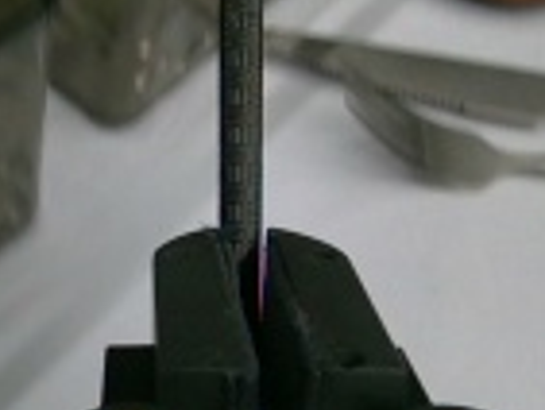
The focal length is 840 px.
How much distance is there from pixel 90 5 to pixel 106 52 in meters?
0.01

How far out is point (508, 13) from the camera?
0.31 m

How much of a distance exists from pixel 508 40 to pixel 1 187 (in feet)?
0.61

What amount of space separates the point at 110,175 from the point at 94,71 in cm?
2.9

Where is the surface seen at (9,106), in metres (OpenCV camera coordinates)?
(-0.054, -0.020, 0.168)

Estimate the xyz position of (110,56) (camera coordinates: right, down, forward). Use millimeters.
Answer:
(-42, -38, 215)

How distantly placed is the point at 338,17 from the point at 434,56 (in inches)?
1.35

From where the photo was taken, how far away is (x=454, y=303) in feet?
0.78

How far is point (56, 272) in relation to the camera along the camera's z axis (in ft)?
0.70

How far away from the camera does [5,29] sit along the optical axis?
15.3 cm

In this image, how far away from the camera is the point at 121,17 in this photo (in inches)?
8.00

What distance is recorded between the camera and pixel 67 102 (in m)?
0.24

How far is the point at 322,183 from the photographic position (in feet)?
0.82

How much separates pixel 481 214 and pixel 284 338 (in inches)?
7.08

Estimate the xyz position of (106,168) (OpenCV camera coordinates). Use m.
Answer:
(-0.047, -0.010, 0.234)

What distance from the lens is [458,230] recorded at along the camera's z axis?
252mm

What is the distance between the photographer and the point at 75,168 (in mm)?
231
